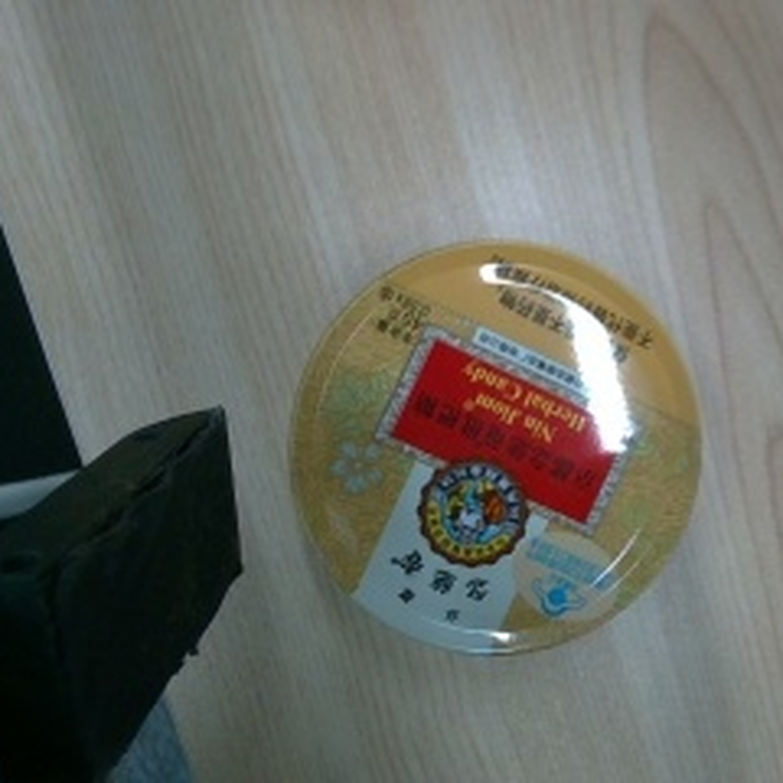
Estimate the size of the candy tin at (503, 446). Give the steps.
Actual size ~ 6.8 cm
Edges: (291, 446), (699, 446)
Apparent size = 699 - 291 = 408 px
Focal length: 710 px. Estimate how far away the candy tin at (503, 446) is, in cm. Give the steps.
Depth = focal length * actual size / apparent size = 710 * 6.8 / 408 = 11.8 cm
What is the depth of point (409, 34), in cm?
14.0
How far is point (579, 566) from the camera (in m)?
0.117
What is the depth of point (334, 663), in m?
0.138
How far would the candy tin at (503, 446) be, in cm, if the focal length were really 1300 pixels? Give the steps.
Depth = focal length * actual size / apparent size = 1300 * 6.8 / 408 = 21.7 cm
